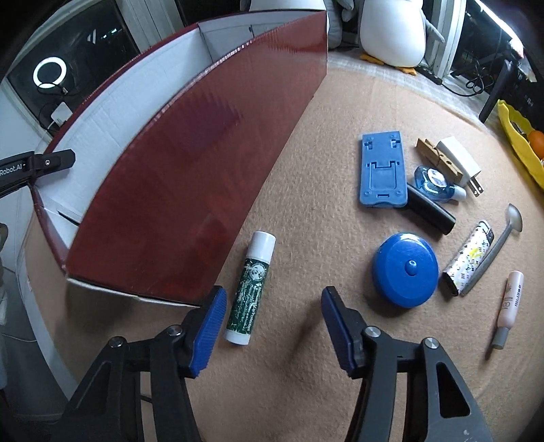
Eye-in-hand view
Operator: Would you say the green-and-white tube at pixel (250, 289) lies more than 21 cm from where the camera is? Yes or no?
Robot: No.
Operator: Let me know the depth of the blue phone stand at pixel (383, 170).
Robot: 13.9 cm.
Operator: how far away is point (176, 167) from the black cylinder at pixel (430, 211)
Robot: 16.2 cm.
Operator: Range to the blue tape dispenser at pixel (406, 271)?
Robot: 11.0 cm.
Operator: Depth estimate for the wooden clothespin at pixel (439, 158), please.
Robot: 13.2 cm.
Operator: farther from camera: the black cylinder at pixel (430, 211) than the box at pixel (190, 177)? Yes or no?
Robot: Yes.
